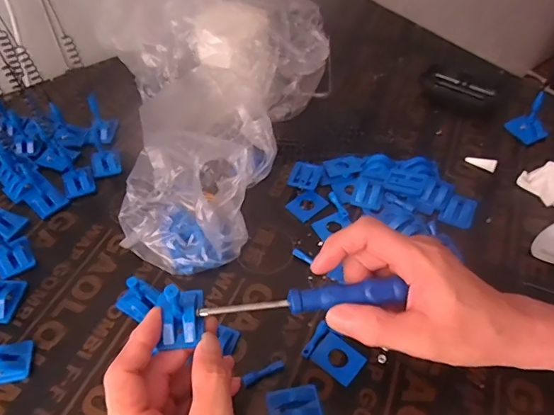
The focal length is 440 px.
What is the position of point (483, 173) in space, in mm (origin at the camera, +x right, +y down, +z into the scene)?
(249, -41, 530)

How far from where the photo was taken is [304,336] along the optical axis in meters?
0.400

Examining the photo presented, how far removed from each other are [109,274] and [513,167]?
0.481 meters

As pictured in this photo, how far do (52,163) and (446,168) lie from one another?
1.602 ft

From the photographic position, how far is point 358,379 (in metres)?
0.377

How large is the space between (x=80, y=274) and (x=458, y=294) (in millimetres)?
363

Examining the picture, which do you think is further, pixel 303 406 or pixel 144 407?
pixel 303 406

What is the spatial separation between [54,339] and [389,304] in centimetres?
30.7

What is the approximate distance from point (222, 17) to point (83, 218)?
0.293m

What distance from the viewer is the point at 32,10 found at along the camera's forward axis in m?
0.620

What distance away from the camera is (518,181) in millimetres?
507

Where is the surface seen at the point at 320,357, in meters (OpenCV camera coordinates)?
(0.039, 0.133, 0.389)

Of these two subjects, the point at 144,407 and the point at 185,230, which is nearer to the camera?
the point at 144,407

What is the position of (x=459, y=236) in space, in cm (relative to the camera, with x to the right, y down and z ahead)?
(19.3, 3.0, 46.6)

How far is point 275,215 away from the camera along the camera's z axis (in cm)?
49.7

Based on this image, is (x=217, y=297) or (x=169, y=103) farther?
(x=169, y=103)

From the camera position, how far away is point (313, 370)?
15.26 inches

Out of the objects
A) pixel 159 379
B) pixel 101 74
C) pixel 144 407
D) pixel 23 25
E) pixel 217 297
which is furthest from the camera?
pixel 101 74

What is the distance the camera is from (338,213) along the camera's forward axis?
0.495 metres

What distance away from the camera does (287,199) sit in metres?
0.513

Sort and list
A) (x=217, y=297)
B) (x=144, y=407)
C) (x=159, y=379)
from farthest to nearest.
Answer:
(x=217, y=297), (x=159, y=379), (x=144, y=407)

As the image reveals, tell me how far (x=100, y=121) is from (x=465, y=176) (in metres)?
0.471

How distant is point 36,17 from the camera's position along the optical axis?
62.6 cm
